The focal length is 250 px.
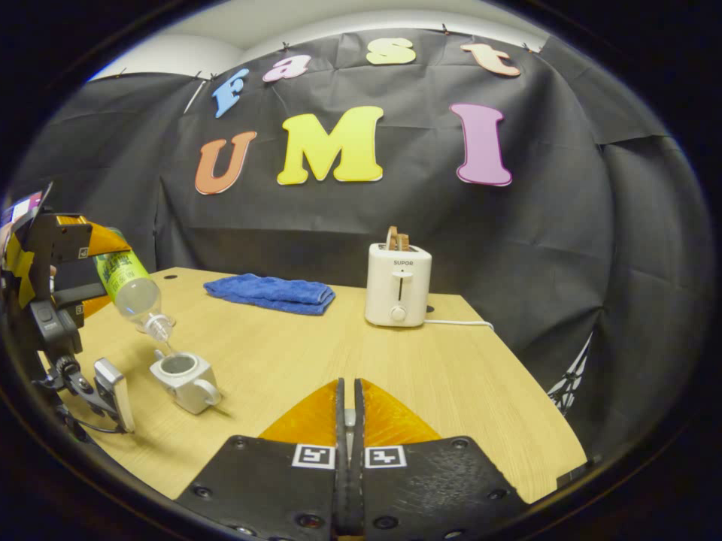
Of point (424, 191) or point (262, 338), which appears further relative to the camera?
point (424, 191)

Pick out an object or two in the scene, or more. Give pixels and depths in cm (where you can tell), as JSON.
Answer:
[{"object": "folded blue towel", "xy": [268, 291], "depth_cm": 58.6}, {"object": "teapot lid", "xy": [345, 415]}, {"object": "bottle", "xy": [129, 282]}, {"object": "wooden table", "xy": [471, 376], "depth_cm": 29.2}, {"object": "white toaster", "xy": [398, 284], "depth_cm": 46.0}]

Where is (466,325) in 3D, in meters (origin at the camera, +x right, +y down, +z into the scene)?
(0.241, 0.141, 0.494)

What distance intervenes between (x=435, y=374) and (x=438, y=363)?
3.7cm

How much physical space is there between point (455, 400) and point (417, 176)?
0.61 meters

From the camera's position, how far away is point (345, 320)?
1.698 feet

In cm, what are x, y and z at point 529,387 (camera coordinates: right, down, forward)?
(24.5, 18.7, 23.8)

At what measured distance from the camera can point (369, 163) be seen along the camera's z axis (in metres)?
0.65

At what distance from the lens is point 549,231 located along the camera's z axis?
530 millimetres

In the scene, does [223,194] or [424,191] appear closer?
[424,191]

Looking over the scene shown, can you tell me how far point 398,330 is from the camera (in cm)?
47.7

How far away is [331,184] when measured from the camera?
70.1 cm

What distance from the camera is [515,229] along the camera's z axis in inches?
22.56

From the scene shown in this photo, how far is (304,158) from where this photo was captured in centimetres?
70.4

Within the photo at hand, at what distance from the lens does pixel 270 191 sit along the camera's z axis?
747 millimetres

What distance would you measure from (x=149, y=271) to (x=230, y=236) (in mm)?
598

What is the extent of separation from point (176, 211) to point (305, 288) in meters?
0.83

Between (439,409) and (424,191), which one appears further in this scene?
(424,191)
